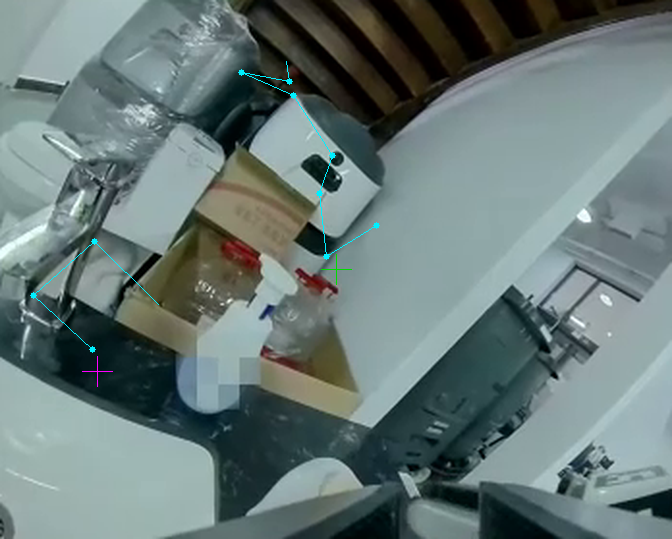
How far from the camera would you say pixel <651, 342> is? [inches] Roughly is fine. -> Roughly 28 in.
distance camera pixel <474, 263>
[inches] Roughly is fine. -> Looks like 28 in.
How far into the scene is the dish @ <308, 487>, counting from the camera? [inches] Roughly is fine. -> It's about 8 in away.
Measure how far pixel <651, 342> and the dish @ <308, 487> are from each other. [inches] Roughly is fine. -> Estimated: 56 in.
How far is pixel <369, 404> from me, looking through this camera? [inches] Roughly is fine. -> Depth: 29 in.
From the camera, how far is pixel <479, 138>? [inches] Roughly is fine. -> Somewhere near 45 in.
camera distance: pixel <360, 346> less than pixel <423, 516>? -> No.
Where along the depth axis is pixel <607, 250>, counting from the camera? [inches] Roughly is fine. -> 162 in or so.
